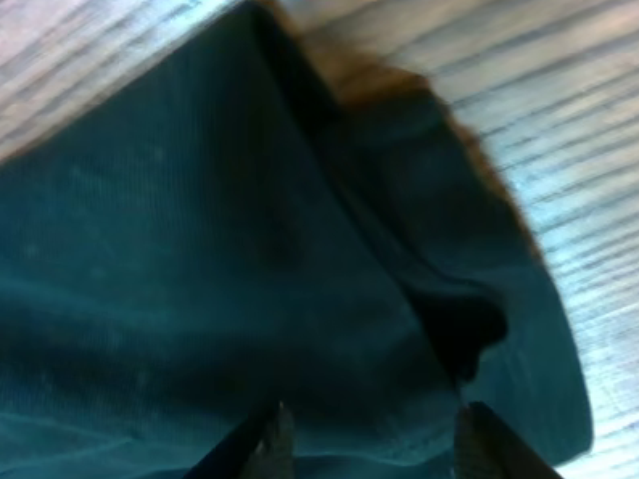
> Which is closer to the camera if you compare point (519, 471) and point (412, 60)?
Point (519, 471)
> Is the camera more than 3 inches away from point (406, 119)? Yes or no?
Yes
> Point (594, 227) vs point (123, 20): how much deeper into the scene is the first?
~0.8 inches
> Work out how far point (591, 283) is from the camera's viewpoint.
~5.5 inches
